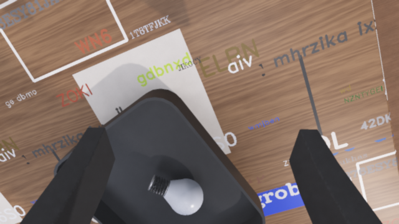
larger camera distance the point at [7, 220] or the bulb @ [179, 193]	The point at [7, 220].
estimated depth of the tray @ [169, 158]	21.6 centimetres.
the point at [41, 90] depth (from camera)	20.2 centimetres.
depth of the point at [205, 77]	19.3 centimetres.
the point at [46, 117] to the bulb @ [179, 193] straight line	12.5 centimetres.
